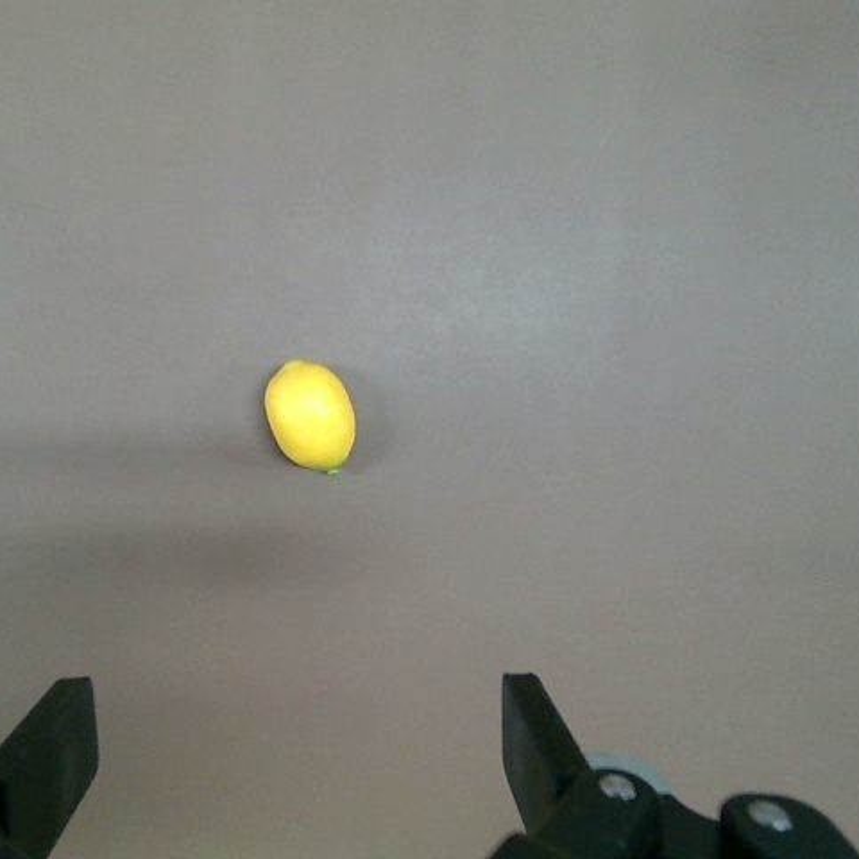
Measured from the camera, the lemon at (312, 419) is 50 centimeters away.
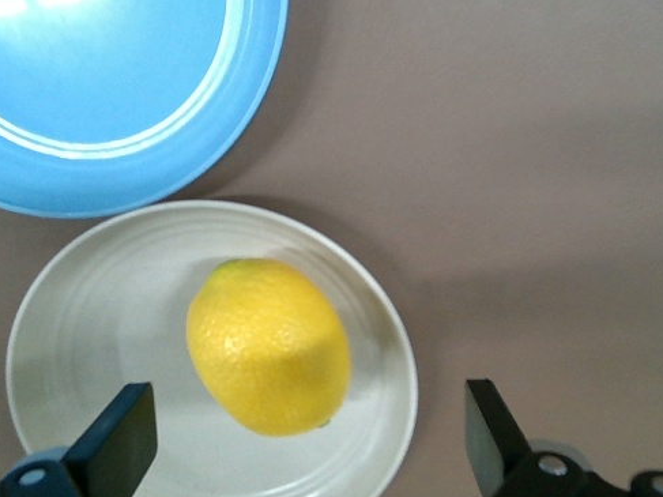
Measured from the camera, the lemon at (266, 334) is 22 centimeters away.
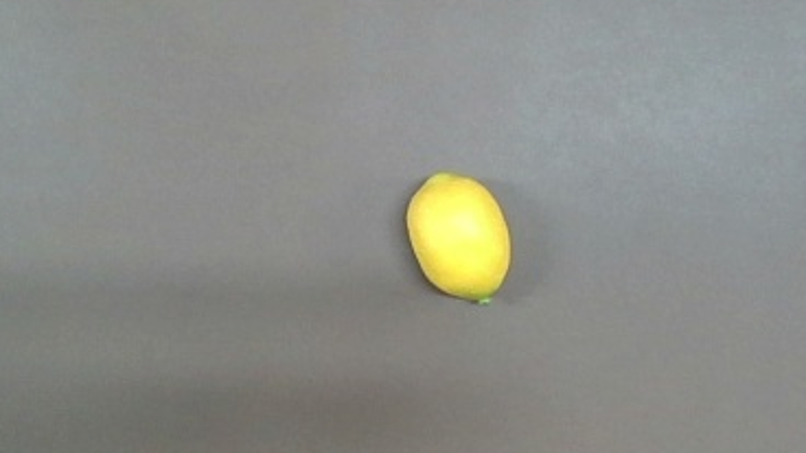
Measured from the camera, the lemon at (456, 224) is 55 centimeters away.
